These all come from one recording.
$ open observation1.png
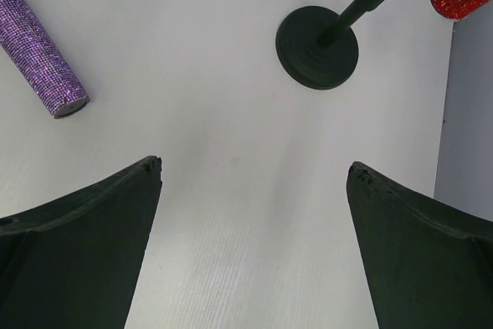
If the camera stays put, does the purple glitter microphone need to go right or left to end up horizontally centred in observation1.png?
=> Right
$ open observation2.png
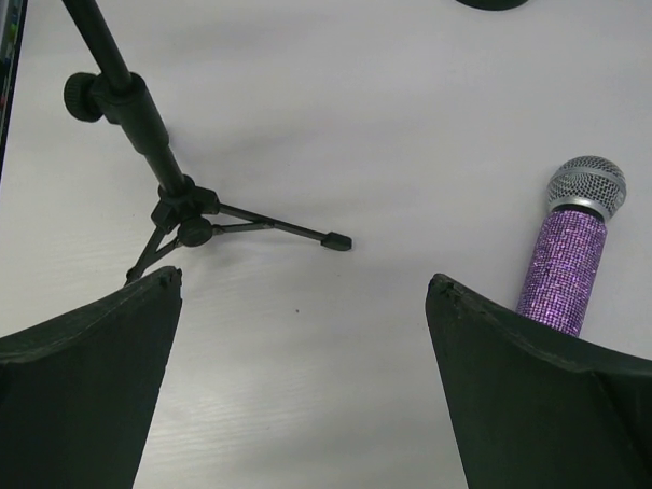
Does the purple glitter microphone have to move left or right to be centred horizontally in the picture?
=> Left
